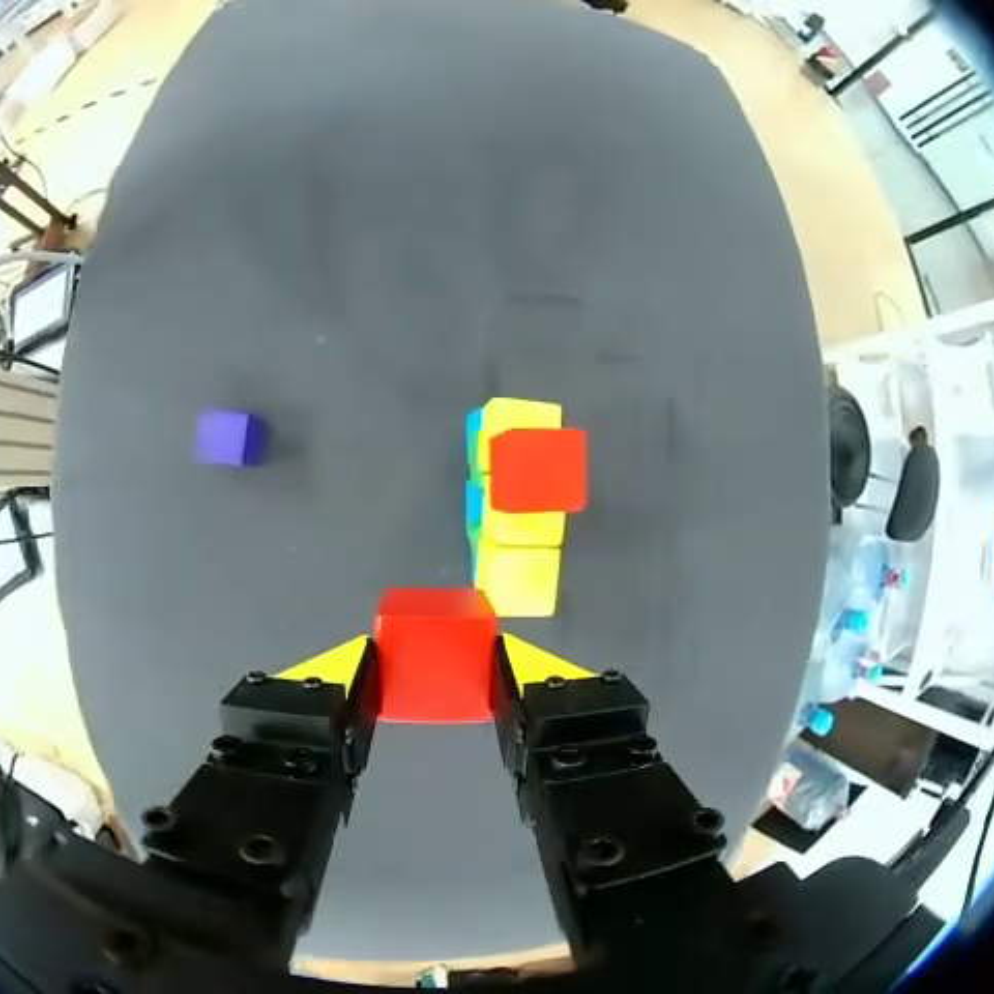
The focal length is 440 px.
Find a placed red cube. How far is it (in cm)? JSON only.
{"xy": [539, 469], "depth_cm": 15.1}
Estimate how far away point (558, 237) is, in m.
0.274
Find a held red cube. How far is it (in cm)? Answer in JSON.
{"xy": [433, 632], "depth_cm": 10.1}
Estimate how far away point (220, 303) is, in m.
0.248
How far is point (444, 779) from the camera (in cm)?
26.7
